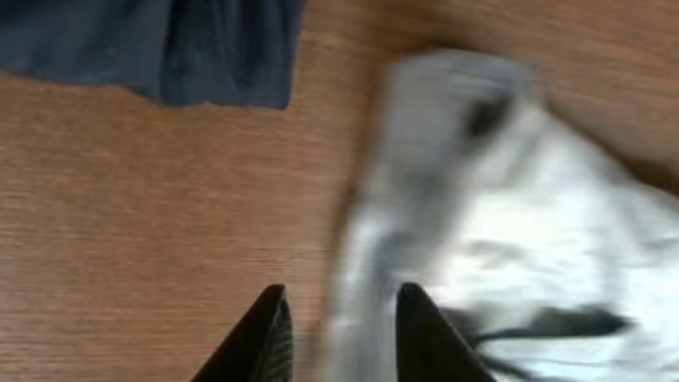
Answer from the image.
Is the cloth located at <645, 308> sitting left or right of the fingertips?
right
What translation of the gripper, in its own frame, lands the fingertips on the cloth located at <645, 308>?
right by 144 mm; down by 122 mm; forward by 121 mm
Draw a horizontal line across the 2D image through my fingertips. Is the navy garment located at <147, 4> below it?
no
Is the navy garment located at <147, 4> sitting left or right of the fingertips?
left
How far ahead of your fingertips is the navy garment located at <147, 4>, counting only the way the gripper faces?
59 mm
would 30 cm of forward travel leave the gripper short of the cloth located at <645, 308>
no
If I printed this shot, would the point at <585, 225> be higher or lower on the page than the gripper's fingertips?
higher
